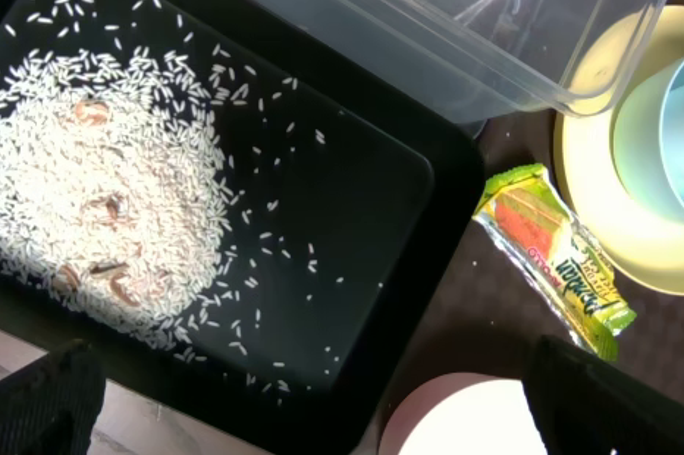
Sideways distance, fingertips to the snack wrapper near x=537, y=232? right 14.3cm
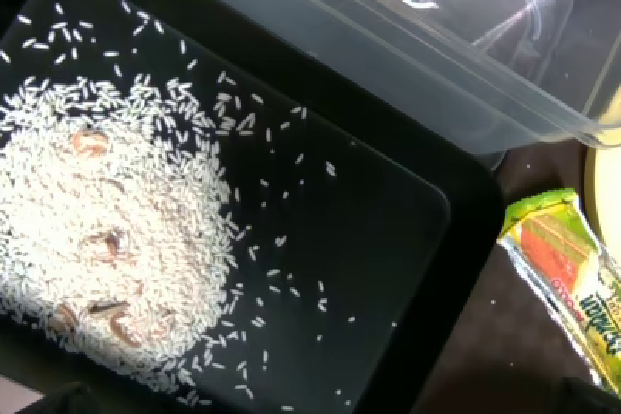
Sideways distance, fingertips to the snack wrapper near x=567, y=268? right 14.8cm
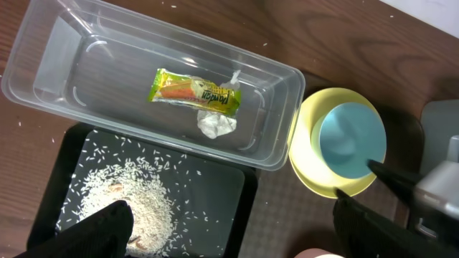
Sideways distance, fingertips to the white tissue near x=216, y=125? left 2.1cm
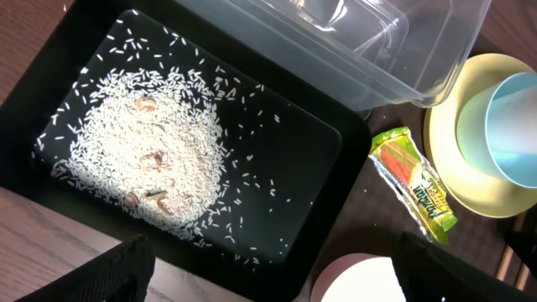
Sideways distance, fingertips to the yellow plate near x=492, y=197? right 26.1cm
